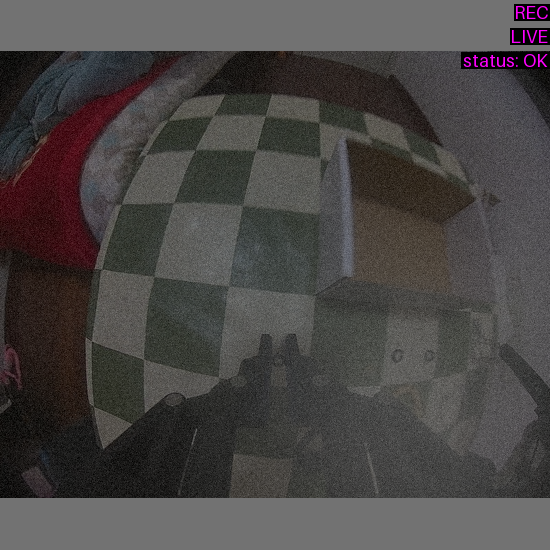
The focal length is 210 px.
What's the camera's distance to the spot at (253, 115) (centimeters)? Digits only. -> 27.9
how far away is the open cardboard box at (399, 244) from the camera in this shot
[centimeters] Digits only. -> 24.7
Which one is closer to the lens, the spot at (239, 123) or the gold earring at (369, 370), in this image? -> gold earring at (369, 370)
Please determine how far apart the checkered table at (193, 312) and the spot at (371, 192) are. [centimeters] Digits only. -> 26.0
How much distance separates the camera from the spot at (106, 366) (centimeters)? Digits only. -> 18.9
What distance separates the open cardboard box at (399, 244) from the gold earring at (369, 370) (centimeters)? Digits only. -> 16.8
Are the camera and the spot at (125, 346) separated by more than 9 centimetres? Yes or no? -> yes
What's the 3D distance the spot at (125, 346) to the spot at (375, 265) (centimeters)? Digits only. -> 32.2
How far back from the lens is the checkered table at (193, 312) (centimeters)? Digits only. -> 21.6
